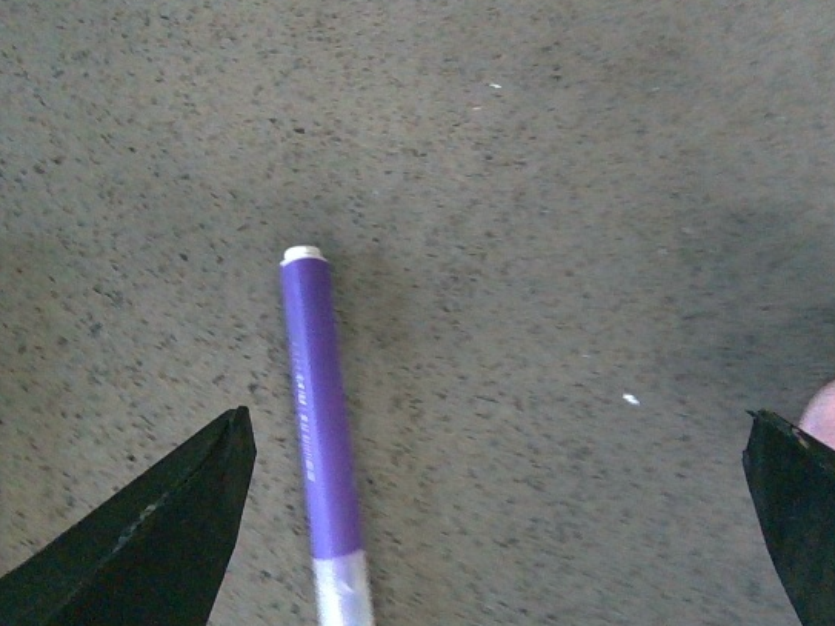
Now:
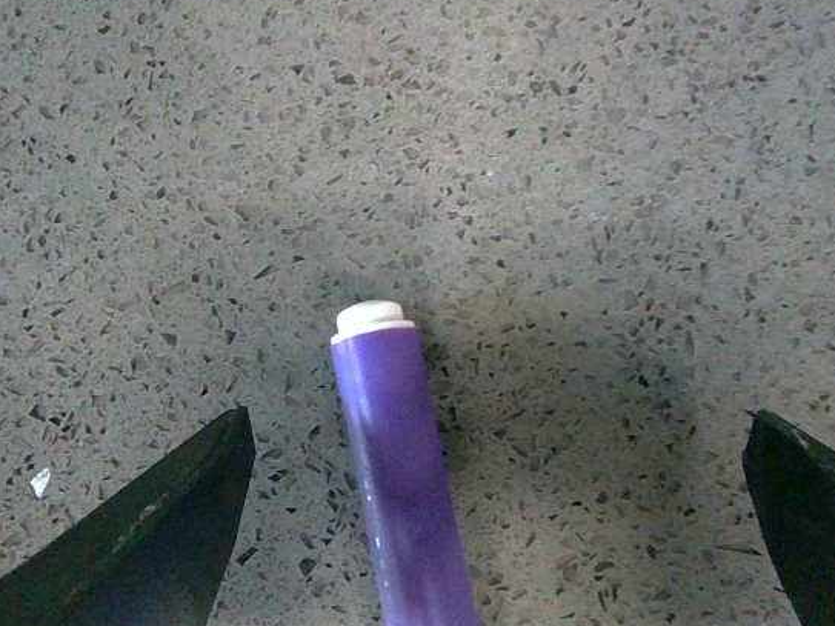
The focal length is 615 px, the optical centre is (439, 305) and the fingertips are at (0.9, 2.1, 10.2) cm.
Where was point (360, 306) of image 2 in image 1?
[298, 247]
